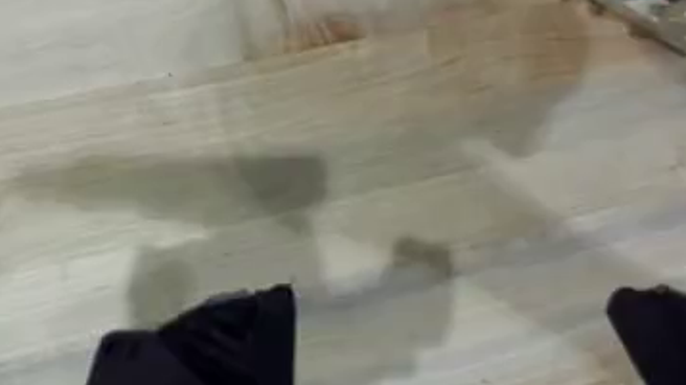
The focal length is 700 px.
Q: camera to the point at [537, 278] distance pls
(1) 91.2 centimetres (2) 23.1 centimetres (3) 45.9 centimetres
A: 3
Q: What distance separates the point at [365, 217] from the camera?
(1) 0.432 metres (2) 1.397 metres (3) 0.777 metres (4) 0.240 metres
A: 1
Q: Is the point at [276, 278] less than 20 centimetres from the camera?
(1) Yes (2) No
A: 2
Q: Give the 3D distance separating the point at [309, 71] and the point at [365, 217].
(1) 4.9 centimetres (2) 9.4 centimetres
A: 2
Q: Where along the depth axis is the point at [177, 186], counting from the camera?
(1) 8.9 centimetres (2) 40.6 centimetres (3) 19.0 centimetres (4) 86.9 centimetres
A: 2
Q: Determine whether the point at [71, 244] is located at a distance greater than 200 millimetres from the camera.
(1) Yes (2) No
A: 1
